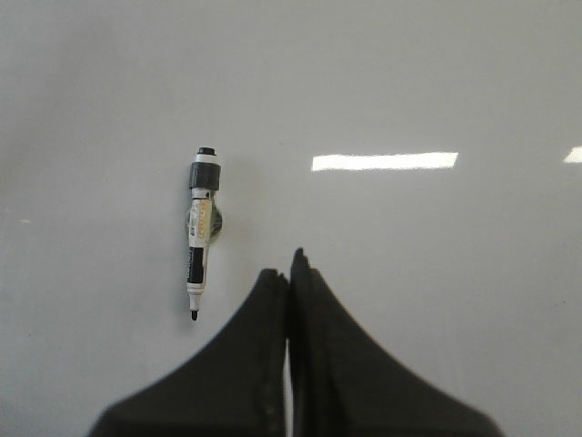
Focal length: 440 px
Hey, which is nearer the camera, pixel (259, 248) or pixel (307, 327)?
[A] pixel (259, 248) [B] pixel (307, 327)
[B] pixel (307, 327)
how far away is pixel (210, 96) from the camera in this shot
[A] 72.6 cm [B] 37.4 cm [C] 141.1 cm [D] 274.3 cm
[B] 37.4 cm
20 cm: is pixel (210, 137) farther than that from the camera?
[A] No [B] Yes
[B] Yes
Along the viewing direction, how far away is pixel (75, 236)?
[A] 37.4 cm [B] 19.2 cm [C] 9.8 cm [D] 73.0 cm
[A] 37.4 cm
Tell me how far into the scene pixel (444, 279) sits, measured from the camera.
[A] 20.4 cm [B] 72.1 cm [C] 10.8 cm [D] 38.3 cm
[D] 38.3 cm
